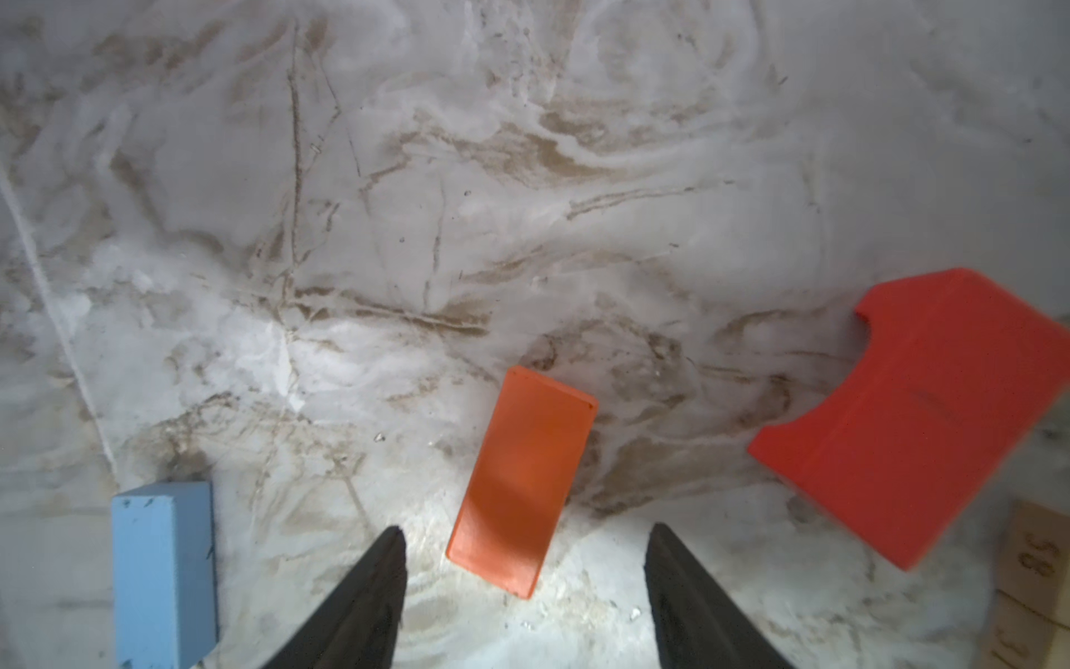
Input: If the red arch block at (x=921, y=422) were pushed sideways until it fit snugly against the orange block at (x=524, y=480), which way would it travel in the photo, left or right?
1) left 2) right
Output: 1
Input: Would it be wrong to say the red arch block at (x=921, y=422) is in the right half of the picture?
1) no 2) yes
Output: 1
